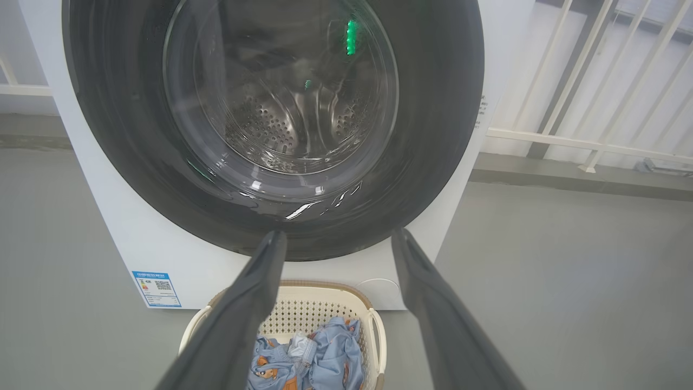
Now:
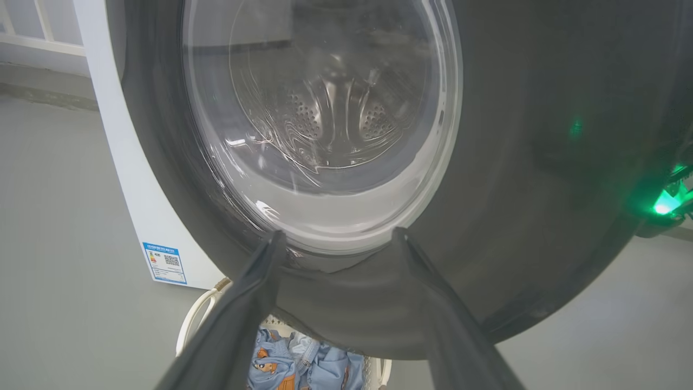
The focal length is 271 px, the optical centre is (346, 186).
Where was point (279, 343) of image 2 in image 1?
[277, 348]
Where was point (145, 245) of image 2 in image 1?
[134, 273]
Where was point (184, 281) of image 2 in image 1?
[178, 305]
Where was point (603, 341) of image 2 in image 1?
[592, 304]
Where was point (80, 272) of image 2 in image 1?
[73, 310]
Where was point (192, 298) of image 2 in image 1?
[188, 320]
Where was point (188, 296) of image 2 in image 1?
[183, 317]
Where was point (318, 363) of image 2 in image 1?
[318, 362]
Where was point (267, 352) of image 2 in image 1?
[267, 359]
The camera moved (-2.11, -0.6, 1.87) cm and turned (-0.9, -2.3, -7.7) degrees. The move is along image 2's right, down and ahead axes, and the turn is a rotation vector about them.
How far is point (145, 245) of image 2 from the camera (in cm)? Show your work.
Match in image 1: (134, 273)
Lens distortion: small
Without the rotation = (134, 273) rotated by (0.9, 2.3, 7.7) degrees = (143, 238)
Parallax in y = 238 - 245 = -7 px, too small to triangulate
Estimated depth ≈ 46.9 cm
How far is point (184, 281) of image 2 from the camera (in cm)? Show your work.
Match in image 1: (178, 305)
Lens distortion: small
Without the rotation = (178, 305) rotated by (0.9, 2.3, 7.7) degrees = (180, 275)
Parallax in y = 275 - 281 = -6 px, too small to triangulate
Estimated depth ≈ 51.9 cm
